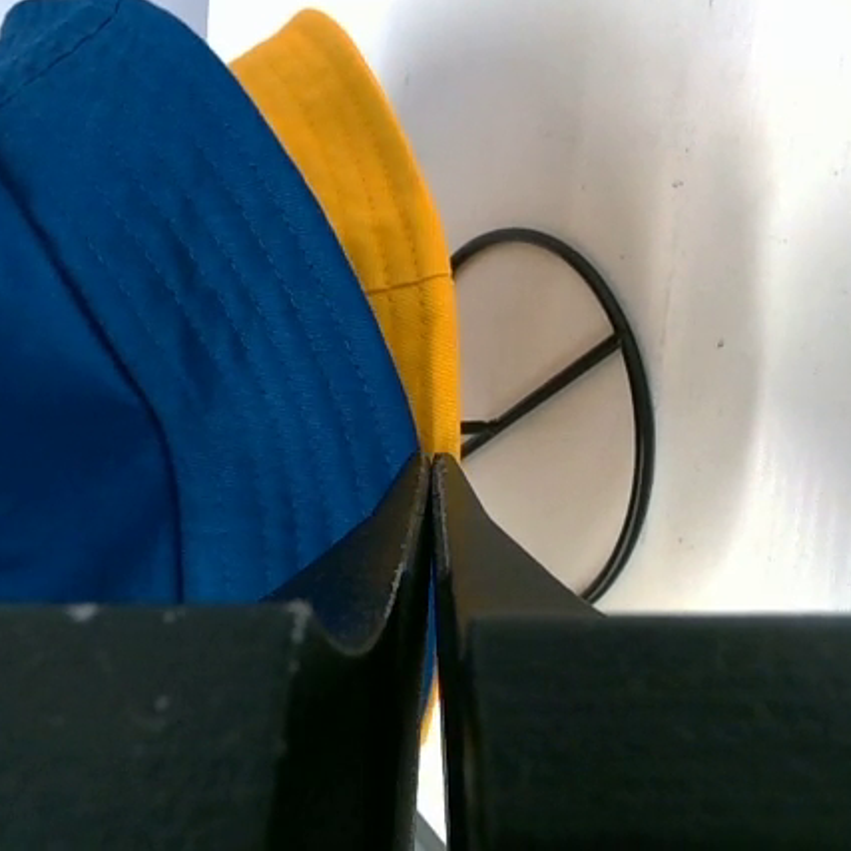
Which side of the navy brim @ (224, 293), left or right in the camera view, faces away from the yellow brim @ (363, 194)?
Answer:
left
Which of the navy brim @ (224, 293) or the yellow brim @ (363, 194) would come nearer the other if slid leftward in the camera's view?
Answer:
the yellow brim
